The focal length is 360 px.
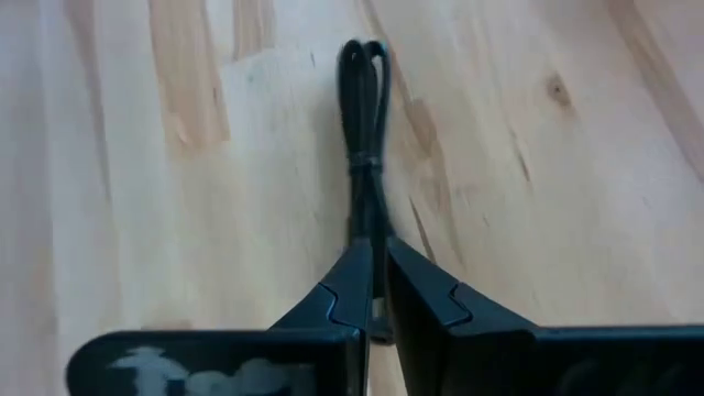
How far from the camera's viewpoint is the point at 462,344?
5.8 centimetres

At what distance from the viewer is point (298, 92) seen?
205 mm

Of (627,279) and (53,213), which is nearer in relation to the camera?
(627,279)

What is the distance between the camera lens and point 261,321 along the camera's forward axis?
0.185 meters

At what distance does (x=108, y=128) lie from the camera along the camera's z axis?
0.232m

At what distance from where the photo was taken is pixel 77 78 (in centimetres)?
24.7

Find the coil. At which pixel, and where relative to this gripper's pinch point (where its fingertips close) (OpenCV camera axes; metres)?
[365, 131], offset (-0.004, -0.050, 0.060)

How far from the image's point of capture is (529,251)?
162mm

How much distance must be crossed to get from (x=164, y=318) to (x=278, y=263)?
7.4 cm

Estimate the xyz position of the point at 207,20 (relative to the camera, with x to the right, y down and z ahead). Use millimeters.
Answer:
(-93, -115, 230)

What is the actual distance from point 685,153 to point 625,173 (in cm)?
2.5

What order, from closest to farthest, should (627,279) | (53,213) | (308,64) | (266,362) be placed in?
(266,362)
(627,279)
(308,64)
(53,213)

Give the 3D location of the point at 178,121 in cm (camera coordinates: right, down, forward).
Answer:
(-10.7, -4.7, 22.0)

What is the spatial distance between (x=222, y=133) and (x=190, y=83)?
44 mm

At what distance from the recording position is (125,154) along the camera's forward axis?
22.5 centimetres

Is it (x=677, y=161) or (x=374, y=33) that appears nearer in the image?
(x=677, y=161)

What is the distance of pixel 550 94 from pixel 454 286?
141 millimetres

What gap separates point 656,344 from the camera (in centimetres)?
3.5
